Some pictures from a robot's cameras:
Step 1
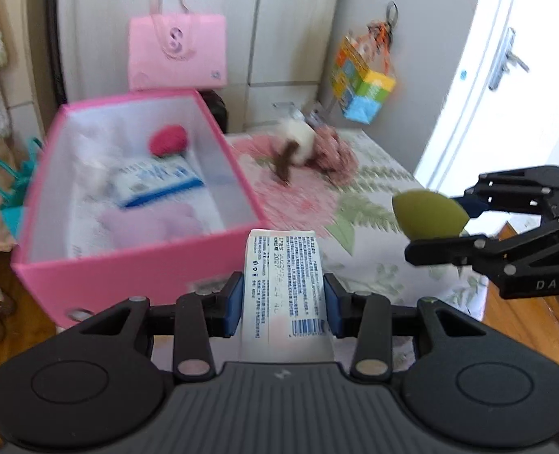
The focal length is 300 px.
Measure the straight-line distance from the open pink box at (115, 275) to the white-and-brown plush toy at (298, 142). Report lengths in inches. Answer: ~13.1 inches
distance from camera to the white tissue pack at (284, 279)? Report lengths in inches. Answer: ~5.5 inches
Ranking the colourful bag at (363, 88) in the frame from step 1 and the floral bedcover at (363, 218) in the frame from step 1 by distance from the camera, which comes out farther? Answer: The colourful bag
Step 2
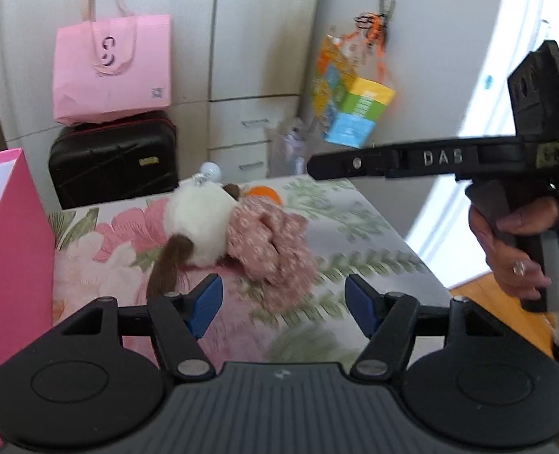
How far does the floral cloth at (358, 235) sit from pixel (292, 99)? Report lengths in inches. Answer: ~33.9 inches
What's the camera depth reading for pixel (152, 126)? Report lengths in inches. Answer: ~27.6 inches
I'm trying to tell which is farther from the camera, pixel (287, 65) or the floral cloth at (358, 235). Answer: Pixel (287, 65)
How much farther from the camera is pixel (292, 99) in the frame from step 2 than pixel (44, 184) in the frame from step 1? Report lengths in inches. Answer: 32.0 inches
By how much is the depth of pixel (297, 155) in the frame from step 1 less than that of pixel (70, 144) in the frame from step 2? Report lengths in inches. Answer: 6.0 inches
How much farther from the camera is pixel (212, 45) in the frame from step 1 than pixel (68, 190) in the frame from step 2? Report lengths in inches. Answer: 7.2 inches
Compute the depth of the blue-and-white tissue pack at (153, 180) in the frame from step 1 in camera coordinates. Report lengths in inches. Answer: ~14.8 inches
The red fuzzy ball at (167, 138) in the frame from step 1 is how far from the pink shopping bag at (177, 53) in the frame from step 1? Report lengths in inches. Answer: ~23.2 inches
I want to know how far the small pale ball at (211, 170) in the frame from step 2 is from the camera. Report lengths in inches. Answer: ~10.7 inches
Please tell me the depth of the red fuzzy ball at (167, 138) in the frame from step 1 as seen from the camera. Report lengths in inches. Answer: ~15.6 inches
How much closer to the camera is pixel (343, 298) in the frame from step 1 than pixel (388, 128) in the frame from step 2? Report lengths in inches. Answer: 22.6 inches
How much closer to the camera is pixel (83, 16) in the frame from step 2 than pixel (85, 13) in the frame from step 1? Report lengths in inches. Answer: 3.8 inches
